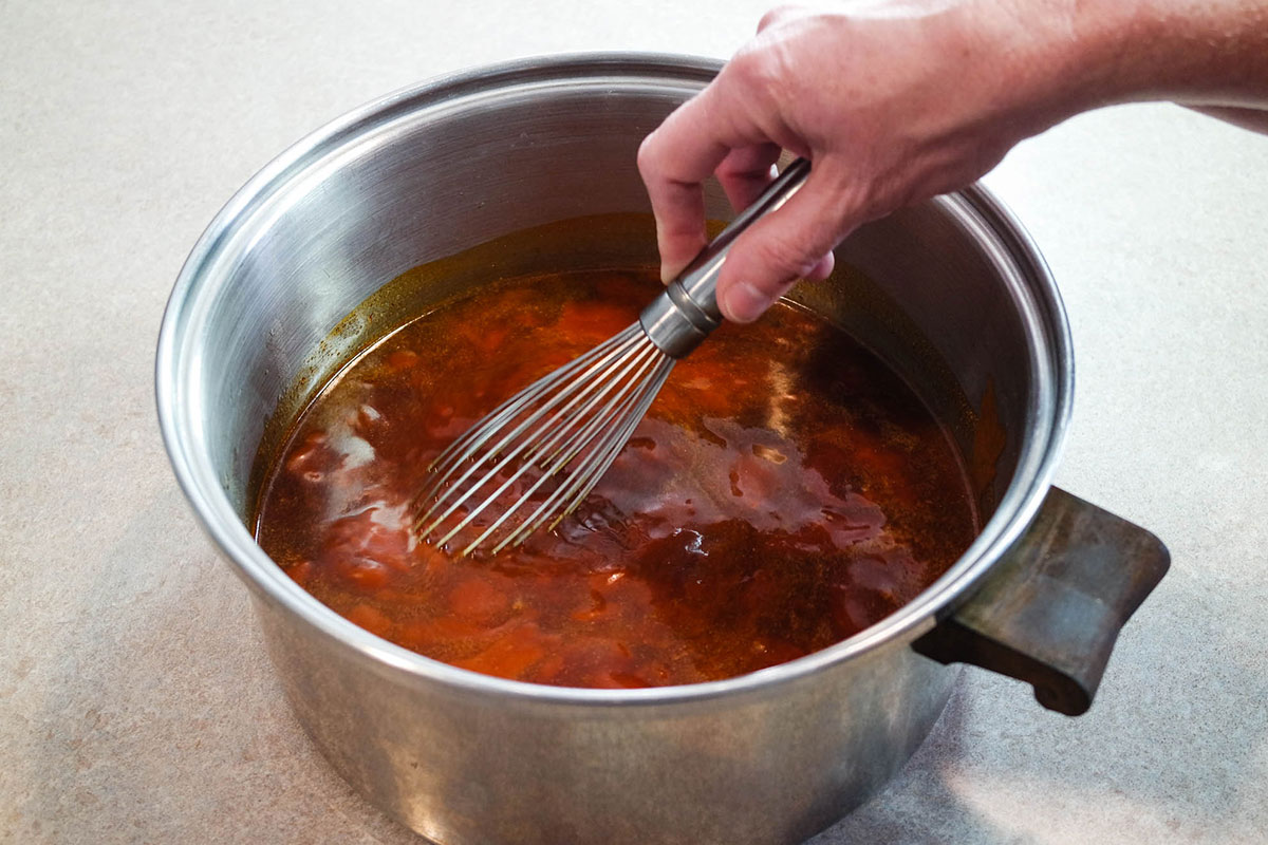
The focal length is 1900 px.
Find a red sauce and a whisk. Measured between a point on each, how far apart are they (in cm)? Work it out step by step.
Red sauce: at (667, 525), depth: about 60.3 cm
Whisk: at (576, 410), depth: about 62.4 cm
Difference across the image: about 4.7 cm
Depth difference = 62.4 - 60.3 = 2.1 cm
Straight-line distance = sqrt(difference across the image^2 + depth difference^2) = sqrt(4.7^2 + 2.1^2) = 5.1 cm
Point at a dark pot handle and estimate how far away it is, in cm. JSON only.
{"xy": [1054, 602], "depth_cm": 49.8}
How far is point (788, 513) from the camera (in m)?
0.610
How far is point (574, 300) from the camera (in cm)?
69.5
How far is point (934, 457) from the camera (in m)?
0.637
